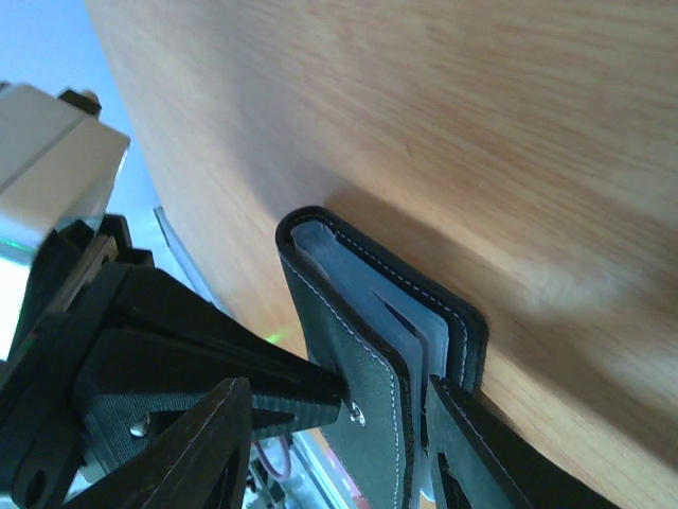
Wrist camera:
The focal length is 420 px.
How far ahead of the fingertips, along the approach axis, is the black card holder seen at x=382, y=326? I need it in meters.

about 0.017 meters

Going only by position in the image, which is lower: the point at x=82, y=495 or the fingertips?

the point at x=82, y=495

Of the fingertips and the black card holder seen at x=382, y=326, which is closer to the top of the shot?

the black card holder seen at x=382, y=326

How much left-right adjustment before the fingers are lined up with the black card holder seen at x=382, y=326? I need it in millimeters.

11 millimeters to the right

